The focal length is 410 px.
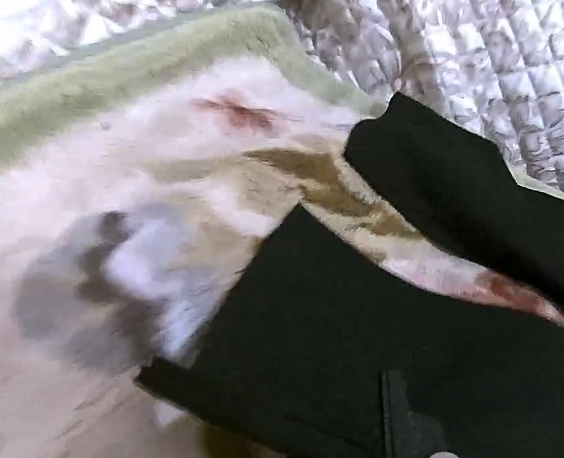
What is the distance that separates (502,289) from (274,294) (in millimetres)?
161

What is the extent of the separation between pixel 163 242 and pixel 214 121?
0.12 m

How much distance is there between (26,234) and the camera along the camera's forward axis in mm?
170

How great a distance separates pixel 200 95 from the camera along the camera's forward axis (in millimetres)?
279

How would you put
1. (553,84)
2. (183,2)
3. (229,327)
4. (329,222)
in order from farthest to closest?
(553,84) → (183,2) → (329,222) → (229,327)

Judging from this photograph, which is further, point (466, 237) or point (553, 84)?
point (553, 84)

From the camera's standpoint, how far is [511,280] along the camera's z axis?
0.24m

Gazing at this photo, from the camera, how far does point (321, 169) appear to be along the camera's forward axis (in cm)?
23.6

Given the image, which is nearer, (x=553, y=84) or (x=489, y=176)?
(x=489, y=176)

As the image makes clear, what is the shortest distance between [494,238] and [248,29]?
0.852 feet

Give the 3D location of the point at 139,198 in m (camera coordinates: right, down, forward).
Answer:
(-0.074, -0.017, 0.201)

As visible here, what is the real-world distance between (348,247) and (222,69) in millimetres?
186

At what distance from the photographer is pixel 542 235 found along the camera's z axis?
0.786 feet

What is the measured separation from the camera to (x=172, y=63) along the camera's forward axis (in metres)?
0.27

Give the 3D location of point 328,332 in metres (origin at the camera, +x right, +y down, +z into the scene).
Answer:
(0.018, 0.042, 0.160)

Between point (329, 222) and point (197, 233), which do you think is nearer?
point (197, 233)

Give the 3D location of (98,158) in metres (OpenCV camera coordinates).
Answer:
(-0.106, -0.042, 0.215)

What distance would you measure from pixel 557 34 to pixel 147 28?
388 mm

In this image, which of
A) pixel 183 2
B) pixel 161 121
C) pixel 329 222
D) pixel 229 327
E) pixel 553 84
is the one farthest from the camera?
pixel 553 84

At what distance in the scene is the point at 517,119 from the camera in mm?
369

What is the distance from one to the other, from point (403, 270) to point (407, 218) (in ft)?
0.13

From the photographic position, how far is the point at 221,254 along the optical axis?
0.17 meters

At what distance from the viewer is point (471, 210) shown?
247 millimetres
